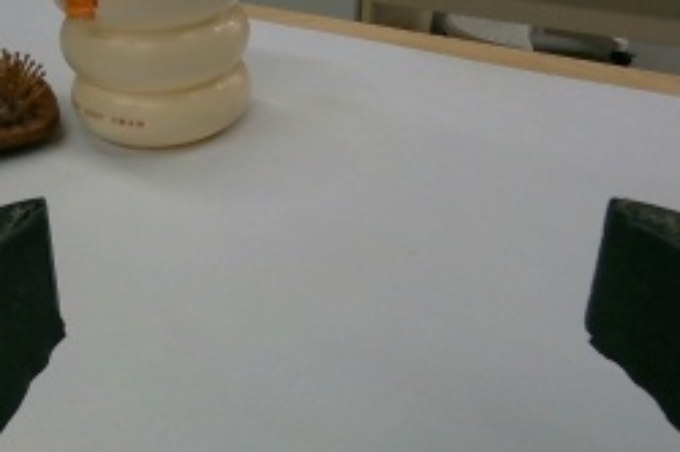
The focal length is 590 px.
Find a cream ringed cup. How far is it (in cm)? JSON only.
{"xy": [150, 34], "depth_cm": 29.0}
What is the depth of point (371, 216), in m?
0.273
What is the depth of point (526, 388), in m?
0.194
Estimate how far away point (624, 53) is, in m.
1.792
